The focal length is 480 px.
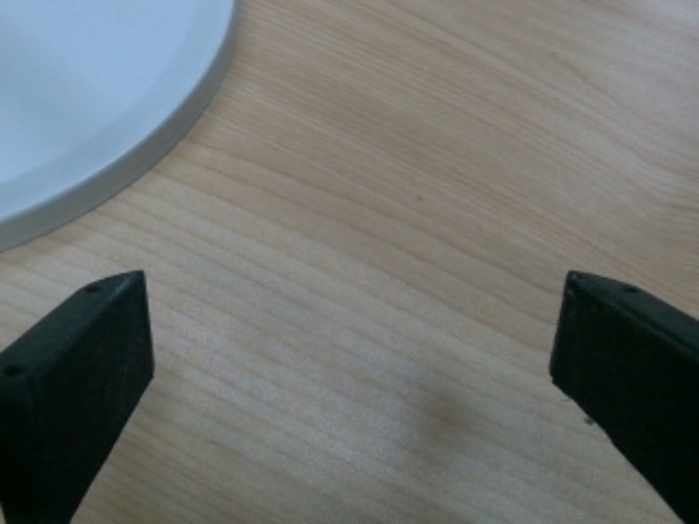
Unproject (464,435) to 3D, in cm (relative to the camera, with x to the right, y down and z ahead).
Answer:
(2.8, 4.3, 12.0)

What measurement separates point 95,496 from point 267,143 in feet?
0.346

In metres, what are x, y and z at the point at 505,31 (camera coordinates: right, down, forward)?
(0.060, -0.089, 0.187)

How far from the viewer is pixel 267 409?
0.114 m

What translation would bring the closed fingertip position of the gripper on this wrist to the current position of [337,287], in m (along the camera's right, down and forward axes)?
(-0.003, 0.000, 0.018)

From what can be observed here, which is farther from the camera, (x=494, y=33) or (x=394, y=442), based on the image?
(x=494, y=33)

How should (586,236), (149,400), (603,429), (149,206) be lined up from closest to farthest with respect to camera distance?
(603,429)
(149,400)
(149,206)
(586,236)

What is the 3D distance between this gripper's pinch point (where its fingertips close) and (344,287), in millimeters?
19

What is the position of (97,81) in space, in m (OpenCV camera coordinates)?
(-0.074, -0.053, 0.134)

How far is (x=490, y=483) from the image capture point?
11.7 cm

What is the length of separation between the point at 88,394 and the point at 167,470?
0.047 meters

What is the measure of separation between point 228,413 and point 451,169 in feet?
0.327

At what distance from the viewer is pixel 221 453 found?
0.356ft

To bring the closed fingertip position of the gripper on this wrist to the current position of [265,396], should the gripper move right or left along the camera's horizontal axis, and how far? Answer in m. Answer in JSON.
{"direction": "left", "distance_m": 0.020}

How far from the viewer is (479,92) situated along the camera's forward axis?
171mm

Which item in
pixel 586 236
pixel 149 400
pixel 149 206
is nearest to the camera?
pixel 149 400

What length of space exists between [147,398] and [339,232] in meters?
0.068

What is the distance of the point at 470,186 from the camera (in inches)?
6.03

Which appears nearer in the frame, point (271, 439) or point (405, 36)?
point (271, 439)

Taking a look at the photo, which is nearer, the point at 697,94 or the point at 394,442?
the point at 394,442

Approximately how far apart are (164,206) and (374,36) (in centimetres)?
10.1

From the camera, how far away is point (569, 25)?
7.66 inches

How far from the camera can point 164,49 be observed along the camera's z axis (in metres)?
0.142

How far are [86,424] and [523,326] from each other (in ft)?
0.364

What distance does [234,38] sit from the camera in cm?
15.6

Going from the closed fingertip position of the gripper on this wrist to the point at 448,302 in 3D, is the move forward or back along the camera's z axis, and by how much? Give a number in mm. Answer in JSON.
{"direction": "forward", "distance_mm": 22}

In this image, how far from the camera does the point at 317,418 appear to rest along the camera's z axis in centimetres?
11.6
